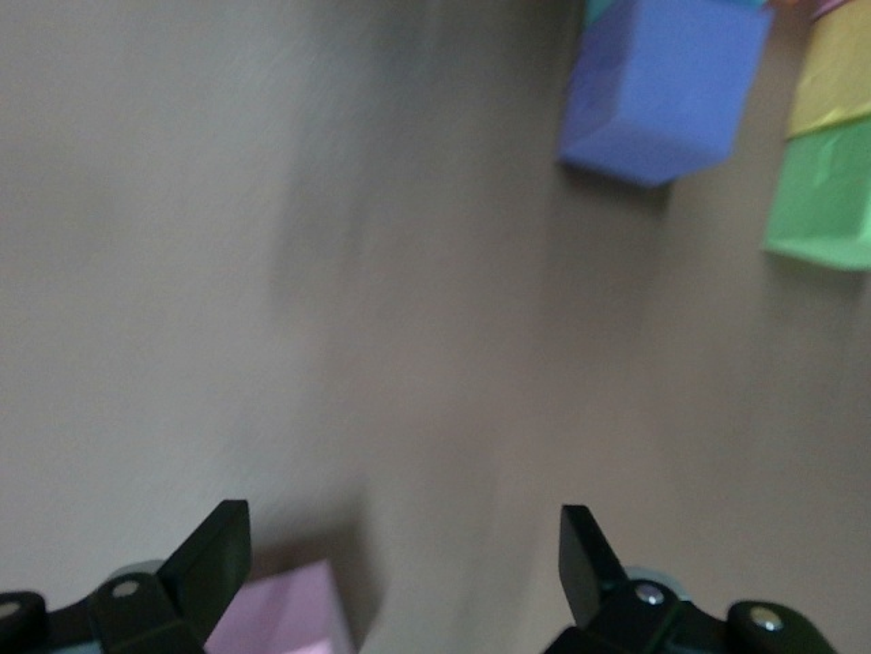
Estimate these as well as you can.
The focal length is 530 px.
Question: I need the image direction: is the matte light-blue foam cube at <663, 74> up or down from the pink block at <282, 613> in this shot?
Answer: up

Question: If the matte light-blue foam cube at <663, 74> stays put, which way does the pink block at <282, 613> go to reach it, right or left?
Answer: right

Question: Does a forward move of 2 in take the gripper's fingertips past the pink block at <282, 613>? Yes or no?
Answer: no

